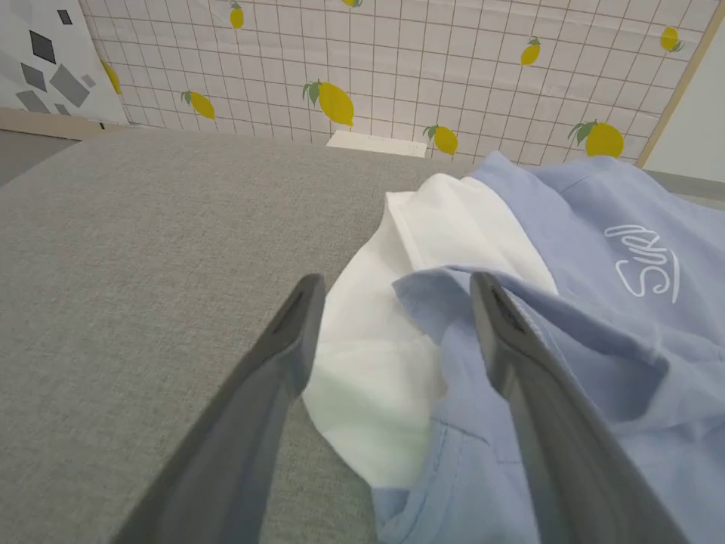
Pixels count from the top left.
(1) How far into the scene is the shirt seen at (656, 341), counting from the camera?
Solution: 14.9 cm
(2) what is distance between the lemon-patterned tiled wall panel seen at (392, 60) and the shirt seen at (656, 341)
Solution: 74.3 cm
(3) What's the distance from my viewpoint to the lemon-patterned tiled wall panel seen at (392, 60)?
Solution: 72.9 cm
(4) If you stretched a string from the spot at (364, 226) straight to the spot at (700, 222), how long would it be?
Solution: 26.4 cm
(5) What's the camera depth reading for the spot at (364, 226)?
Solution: 25.9 cm
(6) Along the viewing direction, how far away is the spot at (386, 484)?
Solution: 14.5 cm
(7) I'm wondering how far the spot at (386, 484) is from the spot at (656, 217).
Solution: 25.2 cm
